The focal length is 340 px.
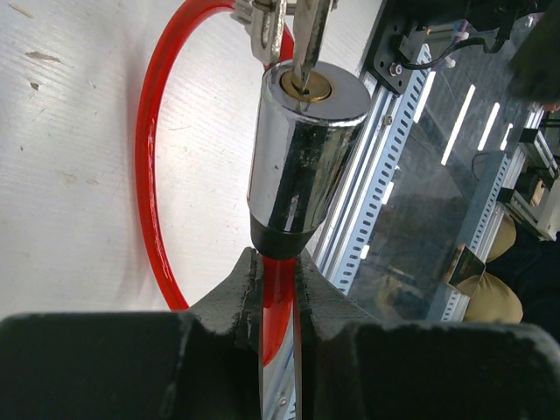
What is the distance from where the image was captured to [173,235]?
0.858 ft

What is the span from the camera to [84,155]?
210mm

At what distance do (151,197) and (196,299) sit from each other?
10.2 cm

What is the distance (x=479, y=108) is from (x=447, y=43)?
16.8cm

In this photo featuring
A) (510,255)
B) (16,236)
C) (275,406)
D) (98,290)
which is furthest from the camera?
(510,255)

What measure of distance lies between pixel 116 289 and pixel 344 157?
22.1cm

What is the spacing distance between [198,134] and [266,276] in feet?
0.538

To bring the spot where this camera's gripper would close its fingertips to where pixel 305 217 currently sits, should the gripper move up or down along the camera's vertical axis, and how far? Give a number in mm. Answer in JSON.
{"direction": "up", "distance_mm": 17}

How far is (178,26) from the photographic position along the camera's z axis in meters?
0.190

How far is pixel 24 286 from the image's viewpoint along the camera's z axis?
208mm

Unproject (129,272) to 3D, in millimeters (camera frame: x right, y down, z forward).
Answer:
(-109, 43, 247)

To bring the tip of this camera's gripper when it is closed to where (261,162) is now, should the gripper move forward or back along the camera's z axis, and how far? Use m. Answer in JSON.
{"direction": "back", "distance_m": 0.066}

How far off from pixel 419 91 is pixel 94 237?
387 mm

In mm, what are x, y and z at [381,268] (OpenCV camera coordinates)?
(139, 75, 469)

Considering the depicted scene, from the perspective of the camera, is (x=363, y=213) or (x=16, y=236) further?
(x=363, y=213)

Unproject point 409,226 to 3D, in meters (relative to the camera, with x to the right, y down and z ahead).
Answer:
(0.182, 0.018, 0.486)

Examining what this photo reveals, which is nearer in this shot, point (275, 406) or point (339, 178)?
point (339, 178)

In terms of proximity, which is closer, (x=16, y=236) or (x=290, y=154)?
(x=290, y=154)

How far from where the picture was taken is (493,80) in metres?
0.535

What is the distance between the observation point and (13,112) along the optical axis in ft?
0.603

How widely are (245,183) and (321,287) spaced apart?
204 mm

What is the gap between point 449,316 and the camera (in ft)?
2.229

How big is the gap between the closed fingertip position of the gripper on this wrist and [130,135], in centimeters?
14.2

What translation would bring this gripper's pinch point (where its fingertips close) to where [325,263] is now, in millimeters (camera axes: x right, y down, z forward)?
(51, 39, 240)

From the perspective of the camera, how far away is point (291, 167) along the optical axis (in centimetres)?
7.9

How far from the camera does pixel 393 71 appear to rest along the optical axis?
36.0 centimetres

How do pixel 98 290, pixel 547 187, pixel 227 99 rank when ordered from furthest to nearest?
pixel 547 187 > pixel 227 99 > pixel 98 290
